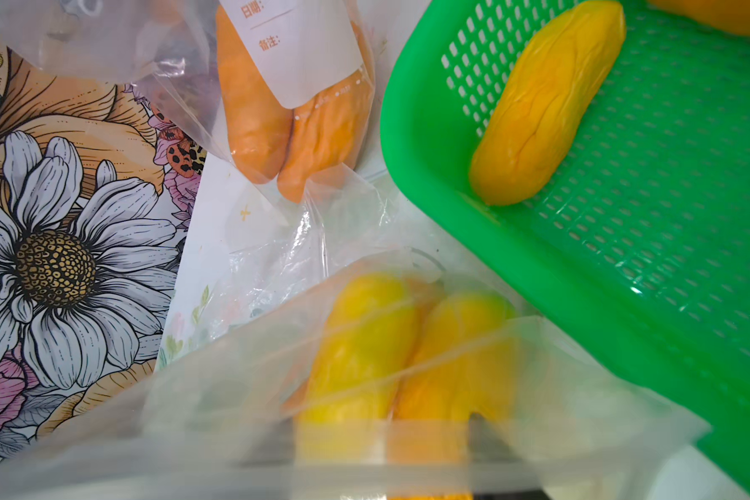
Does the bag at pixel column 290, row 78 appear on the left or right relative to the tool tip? left
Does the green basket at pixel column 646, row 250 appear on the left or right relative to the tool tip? right
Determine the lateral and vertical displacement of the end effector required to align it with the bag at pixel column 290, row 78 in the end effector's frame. 2.6 inches left / 4.3 inches up
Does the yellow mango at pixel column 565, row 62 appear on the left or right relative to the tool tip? right
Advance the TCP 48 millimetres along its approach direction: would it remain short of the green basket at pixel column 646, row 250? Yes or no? yes
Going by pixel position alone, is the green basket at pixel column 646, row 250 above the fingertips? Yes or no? yes
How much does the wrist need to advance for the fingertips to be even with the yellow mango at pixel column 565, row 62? 5.3 inches
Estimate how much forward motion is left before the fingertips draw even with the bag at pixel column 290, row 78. 6.8 inches
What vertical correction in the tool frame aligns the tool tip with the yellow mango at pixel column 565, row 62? 4.4 inches up
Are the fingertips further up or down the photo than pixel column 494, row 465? up
